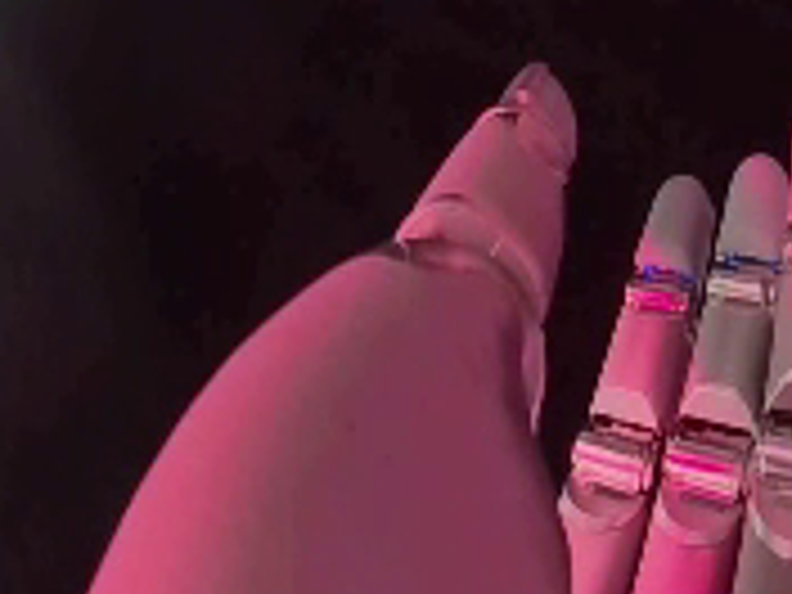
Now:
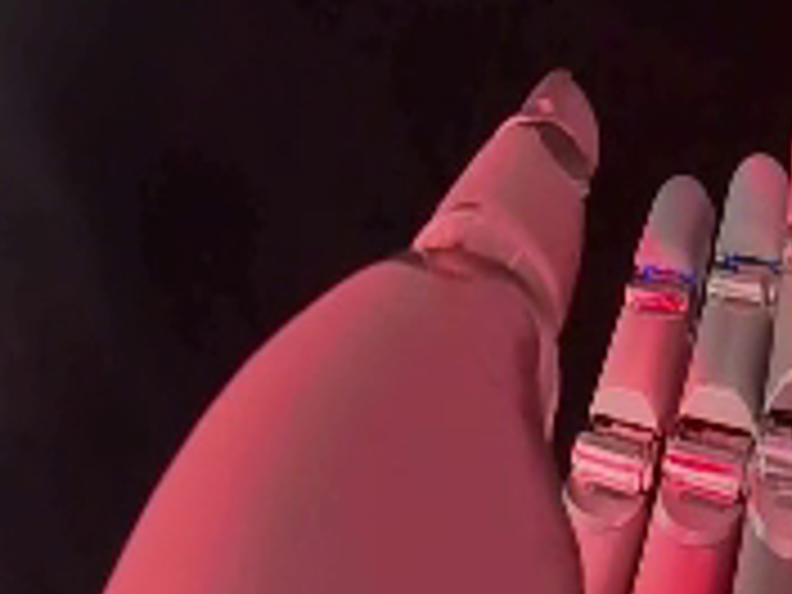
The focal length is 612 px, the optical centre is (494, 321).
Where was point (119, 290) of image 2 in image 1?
[126, 304]
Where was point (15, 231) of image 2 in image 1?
[26, 229]
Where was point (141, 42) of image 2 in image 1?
[162, 57]
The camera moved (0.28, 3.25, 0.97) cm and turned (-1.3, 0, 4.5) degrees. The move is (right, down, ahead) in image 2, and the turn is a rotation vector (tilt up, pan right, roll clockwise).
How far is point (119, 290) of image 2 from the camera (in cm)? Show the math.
Same point in image 1: (126, 304)
Lens distortion: too large to triangulate
Estimated depth: about 62.2 cm
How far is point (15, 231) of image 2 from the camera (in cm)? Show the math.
Same point in image 1: (26, 229)
Lens distortion: too large to triangulate
Estimated depth: about 67.6 cm
